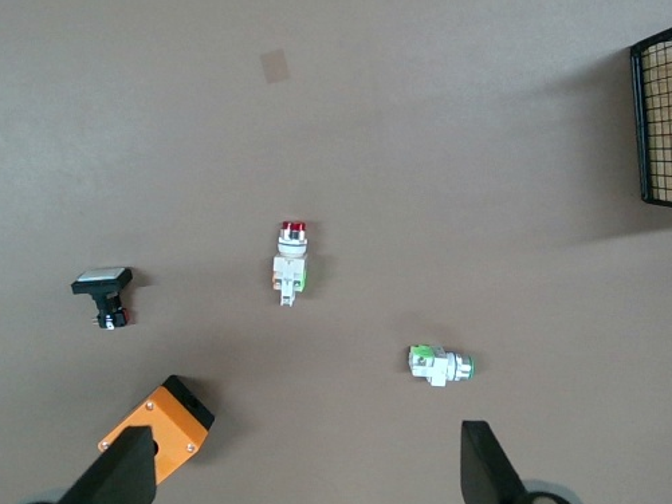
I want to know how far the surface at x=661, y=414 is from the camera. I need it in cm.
about 56.0 cm
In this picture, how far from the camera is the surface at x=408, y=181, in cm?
about 52.3 cm
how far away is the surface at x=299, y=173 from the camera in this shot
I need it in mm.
about 526 mm
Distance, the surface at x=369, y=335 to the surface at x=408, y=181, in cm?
about 16.8 cm
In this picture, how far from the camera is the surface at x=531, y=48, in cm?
about 49.5 cm
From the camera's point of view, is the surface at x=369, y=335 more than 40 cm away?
yes
